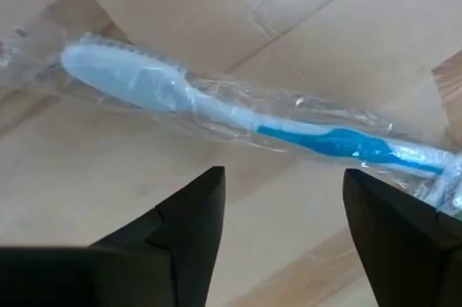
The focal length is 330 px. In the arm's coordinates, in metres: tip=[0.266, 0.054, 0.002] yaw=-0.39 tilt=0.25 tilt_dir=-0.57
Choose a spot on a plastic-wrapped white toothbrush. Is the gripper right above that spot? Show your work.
Plastic-wrapped white toothbrush: pixel (233, 114)
Going straight down, the gripper lands at: (273, 160)
Gap right in the image ≈ -0.016 m
Gap up in the image ≈ 0.020 m
Image right, in the arm's axes = (cos(yaw), sin(yaw)) = (cos(-0.39), sin(-0.39)) = (0.925, -0.380)
Image up, in the arm's axes = (-sin(yaw), cos(yaw)) = (0.380, 0.925)
Move = gap right × image right + gap up × image up = -0.016 × (0.925, -0.380) + 0.020 × (0.380, 0.925) = (-0.007, 0.025) m
New position = tip + move = (0.266, 0.054) + (-0.007, 0.025) = (0.259, 0.079) m
Distance to move = √((-0.007)² + 0.025²) = 0.026 m
Lined up (within 0.02 m)? 0.026 ≥ 0.02, so no
